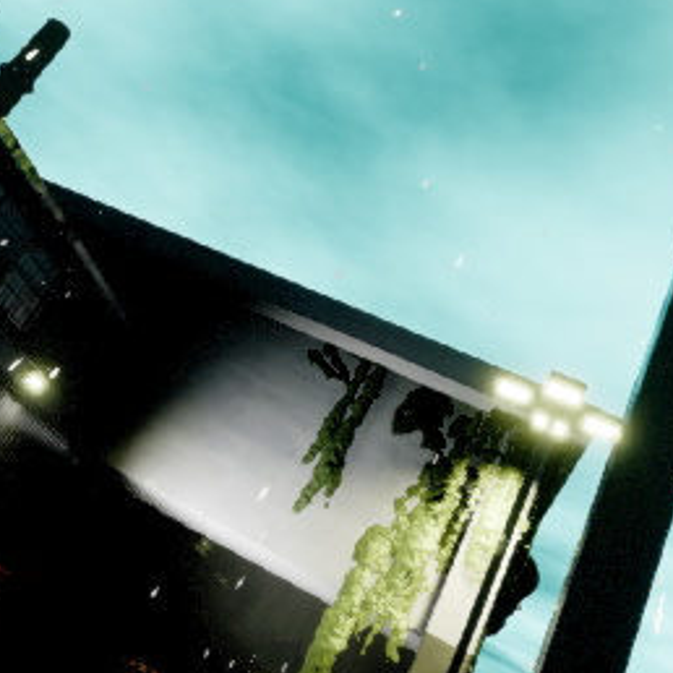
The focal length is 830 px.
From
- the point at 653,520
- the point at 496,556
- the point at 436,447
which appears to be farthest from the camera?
the point at 436,447

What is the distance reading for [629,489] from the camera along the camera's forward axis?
232 cm

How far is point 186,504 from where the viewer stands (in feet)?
63.3

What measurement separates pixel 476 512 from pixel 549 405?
288cm

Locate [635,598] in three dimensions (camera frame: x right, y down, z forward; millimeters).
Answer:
(743, 642, 2206)

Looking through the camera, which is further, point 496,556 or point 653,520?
point 496,556

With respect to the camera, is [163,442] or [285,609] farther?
[285,609]

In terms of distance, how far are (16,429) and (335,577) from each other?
7.36 m

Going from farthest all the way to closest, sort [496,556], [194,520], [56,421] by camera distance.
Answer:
[194,520], [56,421], [496,556]

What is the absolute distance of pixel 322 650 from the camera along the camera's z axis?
58.0 feet

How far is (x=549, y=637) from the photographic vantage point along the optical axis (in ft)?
7.33

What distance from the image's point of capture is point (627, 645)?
7.10 ft

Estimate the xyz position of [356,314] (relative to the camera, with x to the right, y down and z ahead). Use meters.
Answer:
(0.45, -0.62, 19.93)

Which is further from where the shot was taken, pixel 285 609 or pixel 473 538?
pixel 285 609

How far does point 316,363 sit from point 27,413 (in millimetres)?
6940

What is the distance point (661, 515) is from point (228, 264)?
18922 mm

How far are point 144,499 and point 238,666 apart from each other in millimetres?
4829

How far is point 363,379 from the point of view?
66.4ft

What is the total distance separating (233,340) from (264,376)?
4.27 feet

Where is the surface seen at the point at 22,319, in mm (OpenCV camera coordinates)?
(-5923, -373, 15452)

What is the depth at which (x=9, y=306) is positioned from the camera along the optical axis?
1492 centimetres

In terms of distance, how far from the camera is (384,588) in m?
18.2

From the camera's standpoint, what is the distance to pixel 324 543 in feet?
61.5
